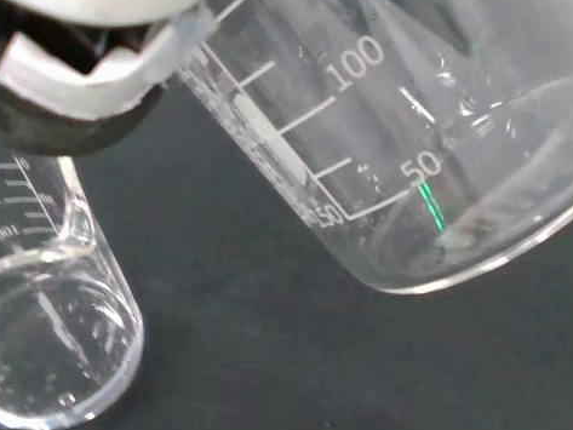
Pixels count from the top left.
Q1. Distance of the spot at pixel (206,410) from camera < 10 cm?
[1] No
[2] Yes
A1. 1

Q2. Distance of the spot at pixel (253,250) from camera < 13 cm?
[1] Yes
[2] No
A2. 2

Q3. Distance of the spot at pixel (132,179) from camera < 60 cm?
[1] No
[2] Yes
A3. 2

Q4. Distance of the spot at pixel (276,406) from camera < 11 cm?
[1] Yes
[2] No
A4. 2

Q5. Distance of the spot at pixel (0,420) from camera < 60 cm?
[1] Yes
[2] No
A5. 1

Q6. Distance of the spot at pixel (93,299) from camera < 10 cm?
[1] Yes
[2] No
A6. 2

Q7. quick q: the spot at pixel (160,170) under 26 cm from the cam?
[1] No
[2] Yes
A7. 1

Q8. I'm wondering how far the spot at pixel (93,299) is from the spot at pixel (160,170).
[1] 13.9 cm
[2] 7.8 cm
[3] 4.4 cm
A8. 2

